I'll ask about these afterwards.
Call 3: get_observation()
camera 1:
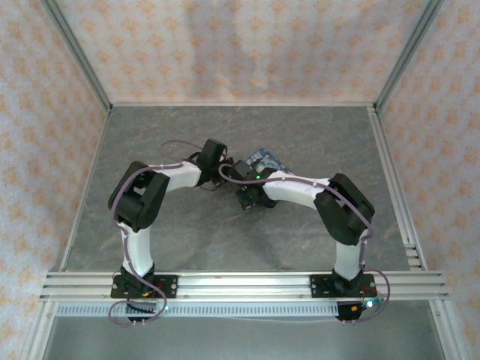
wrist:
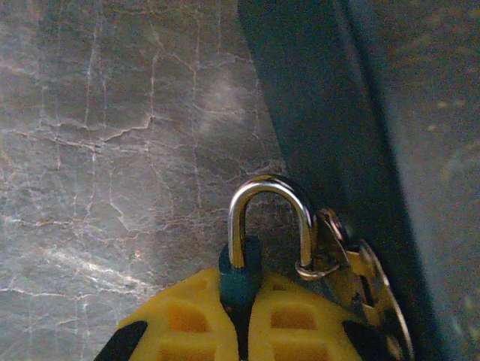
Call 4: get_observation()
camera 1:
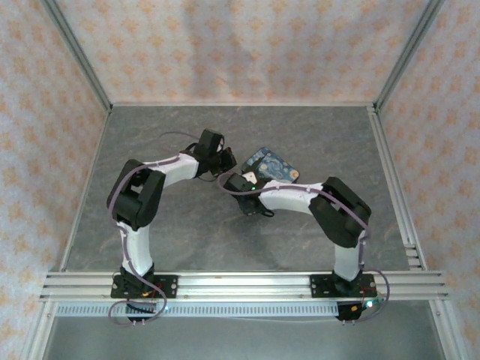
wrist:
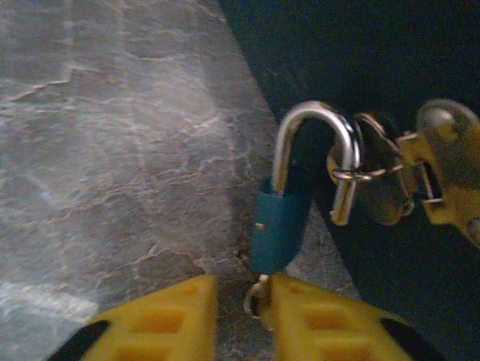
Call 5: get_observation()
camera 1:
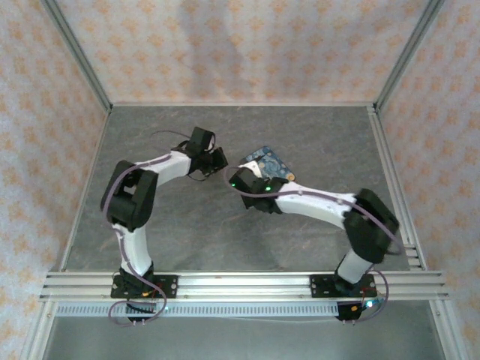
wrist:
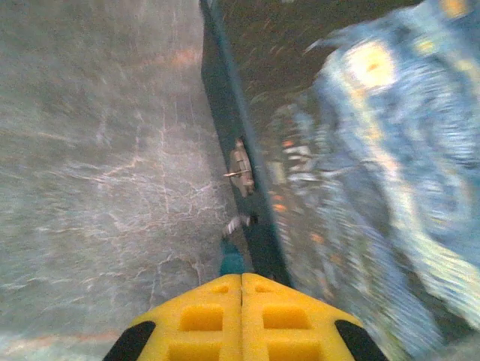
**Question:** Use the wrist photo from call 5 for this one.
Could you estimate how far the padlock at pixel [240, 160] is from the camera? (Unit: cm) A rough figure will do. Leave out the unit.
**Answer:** 12

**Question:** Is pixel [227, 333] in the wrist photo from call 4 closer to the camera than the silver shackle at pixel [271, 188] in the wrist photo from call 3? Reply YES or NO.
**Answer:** NO.

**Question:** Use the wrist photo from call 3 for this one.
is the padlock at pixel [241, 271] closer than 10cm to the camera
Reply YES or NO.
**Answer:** YES.

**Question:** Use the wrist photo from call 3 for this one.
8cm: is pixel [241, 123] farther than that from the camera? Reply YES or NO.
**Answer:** YES.

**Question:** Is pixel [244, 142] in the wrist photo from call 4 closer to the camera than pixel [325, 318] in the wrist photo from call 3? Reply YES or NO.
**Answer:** NO.

